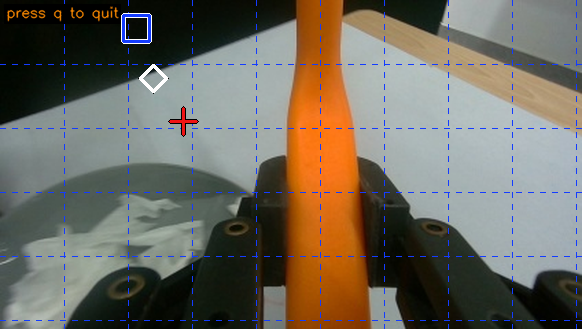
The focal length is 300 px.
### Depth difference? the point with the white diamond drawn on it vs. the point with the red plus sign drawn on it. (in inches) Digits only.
2.2

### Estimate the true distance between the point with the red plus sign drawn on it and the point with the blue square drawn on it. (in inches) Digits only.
31.3

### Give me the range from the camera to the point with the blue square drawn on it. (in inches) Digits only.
35.3

